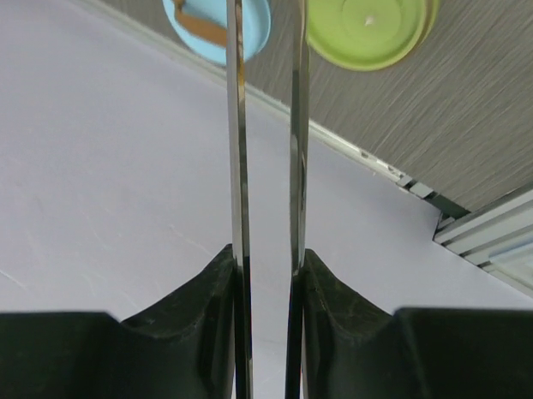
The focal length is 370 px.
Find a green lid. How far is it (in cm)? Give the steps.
Position in the image: (366, 28)
Edges: (308, 33), (422, 33)
Span in the image = 422 − 308 = 114 px
Actual span ≈ 9.5 cm
Depth = focal length × actual span ÷ span in the image = 370 × 9.5 ÷ 114 = 30.8 cm
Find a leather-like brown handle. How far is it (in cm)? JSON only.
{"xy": [202, 28], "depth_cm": 34.5}
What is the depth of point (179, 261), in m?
0.42
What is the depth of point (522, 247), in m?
0.43
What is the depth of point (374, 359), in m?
0.04
